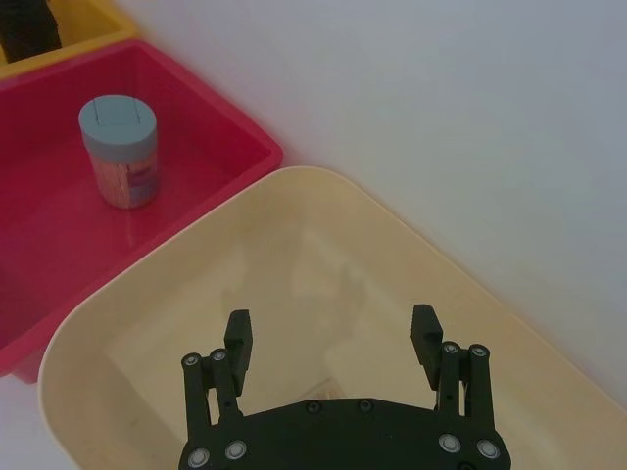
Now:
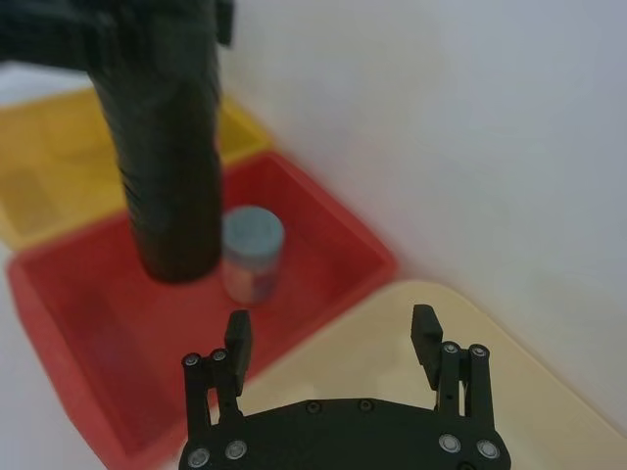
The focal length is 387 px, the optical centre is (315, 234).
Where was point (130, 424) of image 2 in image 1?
[0, 341]
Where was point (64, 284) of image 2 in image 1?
out of view
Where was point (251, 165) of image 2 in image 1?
[115, 54]
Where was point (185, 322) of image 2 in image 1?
[57, 232]
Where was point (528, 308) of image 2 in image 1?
[406, 183]
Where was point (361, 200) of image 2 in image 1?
[245, 93]
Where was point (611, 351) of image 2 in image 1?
[472, 210]
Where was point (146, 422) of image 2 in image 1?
[20, 337]
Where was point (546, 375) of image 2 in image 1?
[421, 242]
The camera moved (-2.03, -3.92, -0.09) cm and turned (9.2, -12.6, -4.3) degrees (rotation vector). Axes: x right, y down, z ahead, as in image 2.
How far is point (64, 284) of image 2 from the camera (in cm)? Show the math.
Same point in image 1: out of view, so can't triangulate
Depth by eye ≈ 30.3 cm
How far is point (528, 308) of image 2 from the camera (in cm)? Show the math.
Same point in image 1: (406, 183)
Lens distortion: small
With the camera's turn undone = (406, 183) rotated by (-9.2, 12.6, 4.3) degrees = (503, 255)
Shift in y = 255 - 308 = -53 px
Pixels from centre = 255 - 234 = 21 px
Depth = (focal length × move down - pixels from centre × move ahead) / shift = (387 × (-3.92) - 21 × (-0.09)) / (-53) = (-1517.04 - (-1.89)) / (-53) = -1515.15 / (-53) = 28.6 cm
